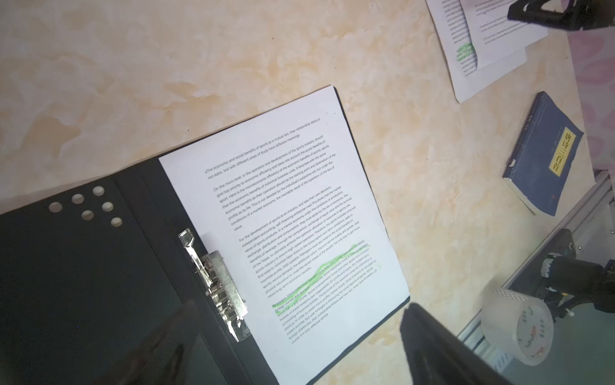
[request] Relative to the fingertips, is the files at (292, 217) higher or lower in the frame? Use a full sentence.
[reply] In the frame, the files at (292, 217) appears higher than the fingertips.
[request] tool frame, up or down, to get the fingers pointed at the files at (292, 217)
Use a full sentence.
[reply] To aim directly at the files at (292, 217), the end effector must shift, in its own frame, down.
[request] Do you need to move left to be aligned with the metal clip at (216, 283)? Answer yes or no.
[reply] Yes.
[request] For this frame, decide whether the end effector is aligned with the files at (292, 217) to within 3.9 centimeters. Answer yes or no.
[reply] No.
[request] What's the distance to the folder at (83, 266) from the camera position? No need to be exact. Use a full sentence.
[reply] The camera sees the folder at (83, 266) at a depth of 19 centimeters.
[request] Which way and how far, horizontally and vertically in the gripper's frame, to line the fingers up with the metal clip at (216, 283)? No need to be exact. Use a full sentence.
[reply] The in-plane displacement from the gripper axis to the metal clip at (216, 283) amounts to 8 centimeters left and 9 centimeters down.
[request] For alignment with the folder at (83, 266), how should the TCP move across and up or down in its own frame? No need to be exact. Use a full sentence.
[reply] To center the folder at (83, 266) on the tool axis, the gripper moves 19 centimeters left and 5 centimeters down.
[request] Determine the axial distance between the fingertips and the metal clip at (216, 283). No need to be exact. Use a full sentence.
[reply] To be level with the metal clip at (216, 283), the gripper must still advance 10 centimeters.
